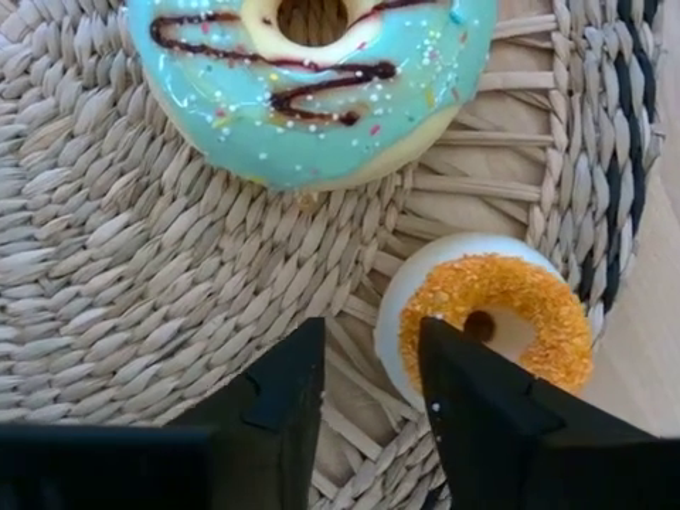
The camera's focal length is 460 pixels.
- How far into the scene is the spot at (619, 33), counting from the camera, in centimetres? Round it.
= 13
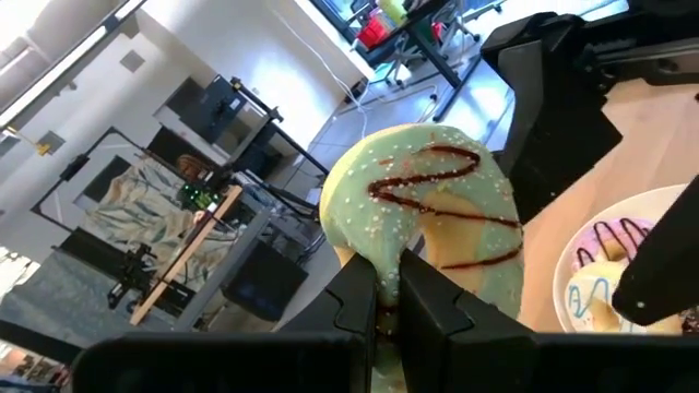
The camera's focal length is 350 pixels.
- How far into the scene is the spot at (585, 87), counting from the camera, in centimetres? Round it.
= 14
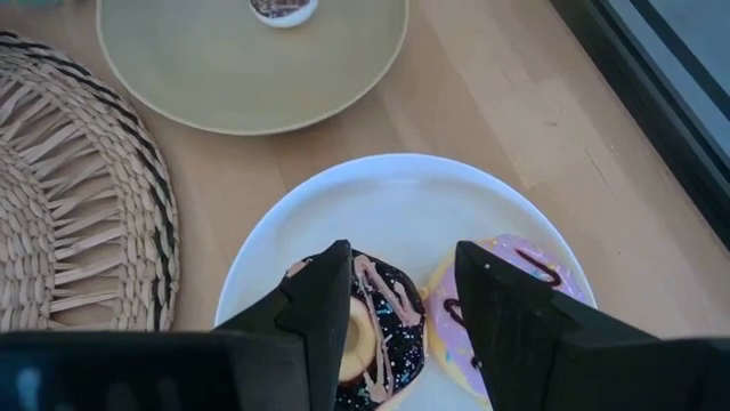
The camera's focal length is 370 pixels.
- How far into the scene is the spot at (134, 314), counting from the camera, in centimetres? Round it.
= 20
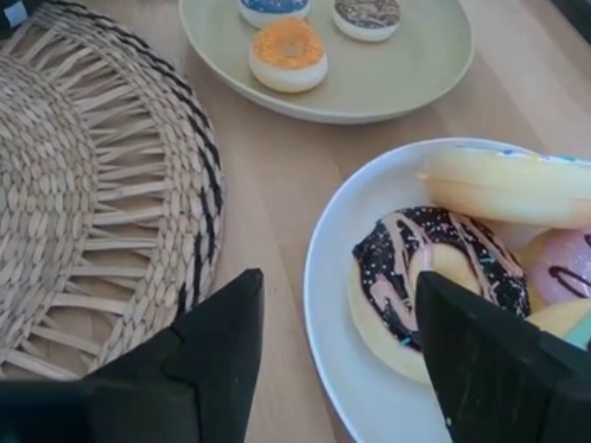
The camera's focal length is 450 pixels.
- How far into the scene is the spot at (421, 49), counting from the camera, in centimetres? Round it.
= 32
